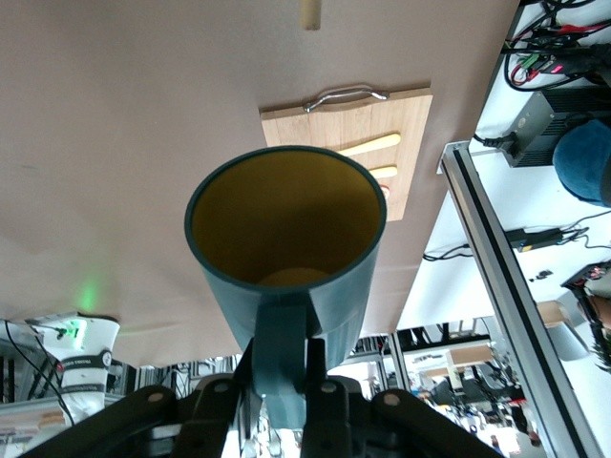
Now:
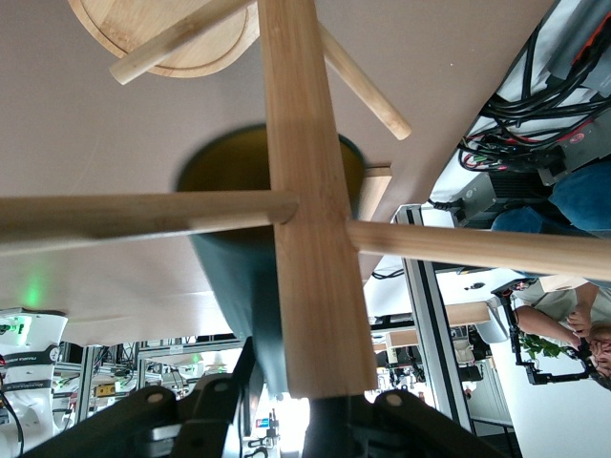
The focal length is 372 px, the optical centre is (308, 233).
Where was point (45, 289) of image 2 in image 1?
[98, 288]
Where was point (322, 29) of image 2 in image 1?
out of view
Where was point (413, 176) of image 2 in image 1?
[456, 100]
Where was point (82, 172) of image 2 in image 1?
[121, 113]
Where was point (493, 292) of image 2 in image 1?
[563, 285]
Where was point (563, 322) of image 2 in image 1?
out of view
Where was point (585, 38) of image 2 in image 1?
out of view
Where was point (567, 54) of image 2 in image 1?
out of view
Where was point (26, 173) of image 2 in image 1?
[71, 118]
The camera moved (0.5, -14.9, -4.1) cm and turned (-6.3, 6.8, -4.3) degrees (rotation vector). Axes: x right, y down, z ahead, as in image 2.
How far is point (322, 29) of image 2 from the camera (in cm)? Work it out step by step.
In image 1: out of view, so can't triangulate
Depth by eye ≈ 16.7 cm
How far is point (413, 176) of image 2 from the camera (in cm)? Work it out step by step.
In image 1: (456, 100)
Lens distortion: small
Corrected for the turn = (456, 100) rotated by (6.3, -6.8, 4.3) degrees = (423, 69)
Shift in y = 69 - 176 = -107 px
Pixels from centre = 69 - 233 = -164 px
Depth = (focal length * move down - pixels from centre * move ahead) / shift = (372 * (-14.9) - (-164) * (-4.1)) / (-107) = (-5542.8 - 672.4) / (-107) = -6215.2 / (-107) = 58.1 cm
